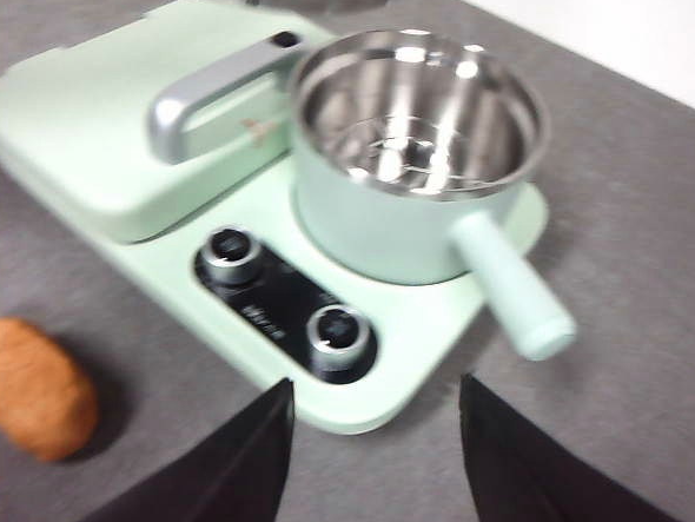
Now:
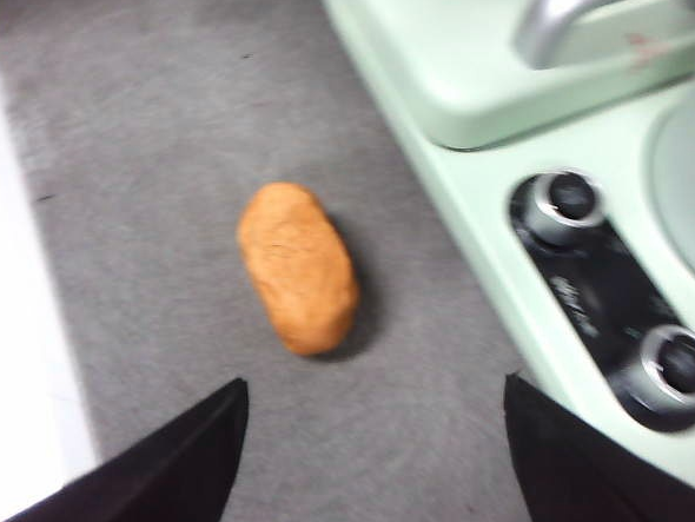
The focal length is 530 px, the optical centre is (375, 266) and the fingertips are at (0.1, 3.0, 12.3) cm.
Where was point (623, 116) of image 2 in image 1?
[268, 178]
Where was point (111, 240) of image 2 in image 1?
out of view
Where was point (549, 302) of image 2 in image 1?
[244, 327]
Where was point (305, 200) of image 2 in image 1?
[13, 326]
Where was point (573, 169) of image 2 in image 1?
[230, 226]
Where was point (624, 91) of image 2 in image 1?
[263, 161]
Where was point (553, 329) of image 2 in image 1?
[252, 345]
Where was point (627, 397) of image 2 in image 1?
[323, 372]
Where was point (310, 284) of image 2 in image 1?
[35, 392]
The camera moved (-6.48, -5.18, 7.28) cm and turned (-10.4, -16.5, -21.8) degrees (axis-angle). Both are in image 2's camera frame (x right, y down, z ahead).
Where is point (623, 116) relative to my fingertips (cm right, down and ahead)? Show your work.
Same point in image 1: (268, 178)
Lens distortion: small
With the camera's turn undone = (268, 178) rotated by (10.4, 16.5, 21.8) degrees = (478, 71)
Parallax in x = 478 - 623 = -145 px
Pixels from centre = 478 - 375 = 103 px
Depth = (focal length * move right - pixels from centre * move ahead) / parallax = (530 * (-6.48) - 103 * 7.28) / (-145) = (-3434.4 - 749.84) / (-145) = -4184.24 / (-145) = 28.9 cm
Right of the camera = (x - centre x) * depth / focal length = (623 - 375) * 28.9 / 530 = 13.5 cm
Down from the camera = (y - centre y) * depth / focal length = (116 - 266) * 28.9 / 530 = -8.2 cm
Offset = (right, down, depth) - fingertips = (13.5, -8.2, 28.9) - (0.1, 3.0, 12.3) = (13.4, -11.2, 16.6) cm
Between the fingers? no
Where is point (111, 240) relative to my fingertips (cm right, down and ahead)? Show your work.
Same point in image 1: out of view, so can't triangulate
Depth by eye: about 30.5 cm
Right of the camera = (x - centre x) * depth / focal length = (111 - 375) * 30.5 / 530 = -15.2 cm
Down from the camera = (y - centre y) * depth / focal length = (240 - 266) * 30.5 / 530 = -1.5 cm
Offset = (right, down, depth) - fingertips = (-15.2, -1.5, 30.5) - (0.1, 3.0, 12.3) = (-15.3, -4.5, 18.2) cm
Between the fingers? no
